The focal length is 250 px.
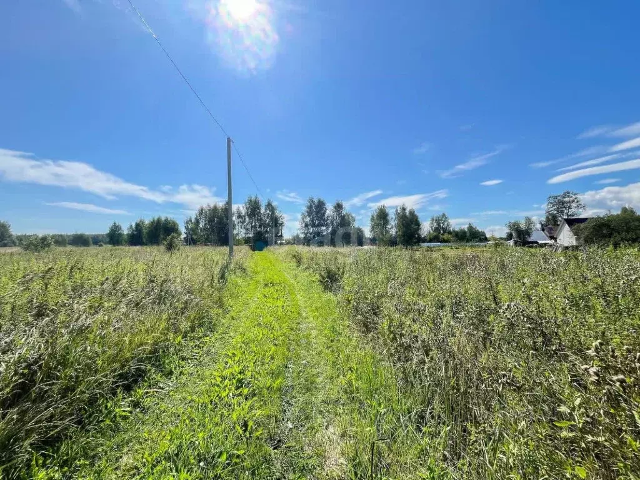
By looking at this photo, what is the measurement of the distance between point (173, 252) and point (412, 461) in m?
15.9

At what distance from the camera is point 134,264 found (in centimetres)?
827

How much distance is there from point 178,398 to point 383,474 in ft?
8.38

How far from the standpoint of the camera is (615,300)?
278 centimetres

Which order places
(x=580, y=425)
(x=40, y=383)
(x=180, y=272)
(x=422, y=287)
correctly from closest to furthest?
(x=580, y=425) → (x=40, y=383) → (x=422, y=287) → (x=180, y=272)

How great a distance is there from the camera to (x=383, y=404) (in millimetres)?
2869

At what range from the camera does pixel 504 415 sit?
2.24m

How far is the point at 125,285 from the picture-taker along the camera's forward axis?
536 centimetres

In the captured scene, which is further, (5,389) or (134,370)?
(134,370)

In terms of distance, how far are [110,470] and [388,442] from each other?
8.36 ft

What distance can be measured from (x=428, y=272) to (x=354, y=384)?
15.6 feet

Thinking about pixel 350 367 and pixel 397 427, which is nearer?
pixel 397 427

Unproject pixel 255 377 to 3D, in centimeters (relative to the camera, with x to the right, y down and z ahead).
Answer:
(-92, 196, 352)

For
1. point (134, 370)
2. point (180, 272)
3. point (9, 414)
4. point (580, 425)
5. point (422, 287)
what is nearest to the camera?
point (580, 425)

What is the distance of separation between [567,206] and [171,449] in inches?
3925

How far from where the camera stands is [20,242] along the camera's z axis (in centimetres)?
2802

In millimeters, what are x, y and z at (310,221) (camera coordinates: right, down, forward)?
(-2528, -5143, 68688)

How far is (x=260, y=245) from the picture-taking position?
48906 millimetres

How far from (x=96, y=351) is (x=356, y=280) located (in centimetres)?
596

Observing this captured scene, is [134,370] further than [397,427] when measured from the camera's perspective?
Yes

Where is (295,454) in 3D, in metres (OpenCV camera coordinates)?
(-0.24, 2.14, 2.47)

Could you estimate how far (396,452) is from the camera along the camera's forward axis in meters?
2.30

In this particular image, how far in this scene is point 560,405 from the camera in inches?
77.9
